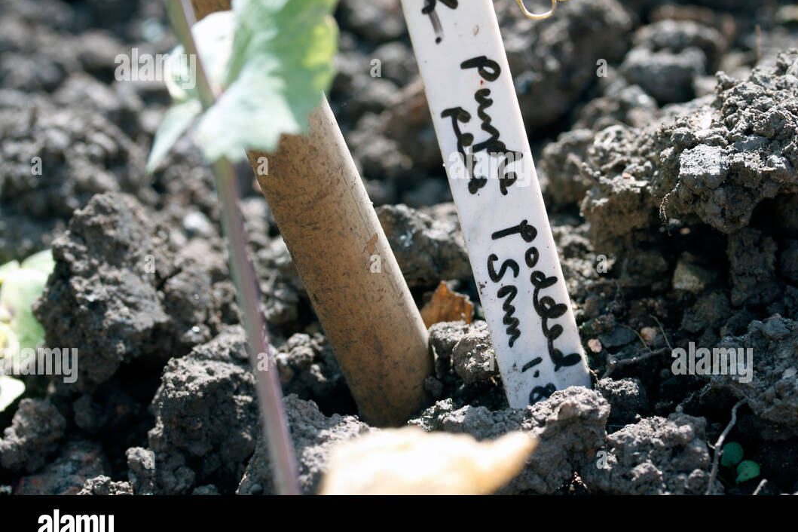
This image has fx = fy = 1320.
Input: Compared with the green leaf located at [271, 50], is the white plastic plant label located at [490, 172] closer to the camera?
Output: Nope
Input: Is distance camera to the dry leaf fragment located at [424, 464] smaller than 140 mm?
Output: Nope
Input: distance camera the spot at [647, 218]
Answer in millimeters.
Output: ~289 mm
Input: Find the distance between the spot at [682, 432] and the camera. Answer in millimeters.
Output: ~252 mm
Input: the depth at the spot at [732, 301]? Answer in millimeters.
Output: ~279 mm
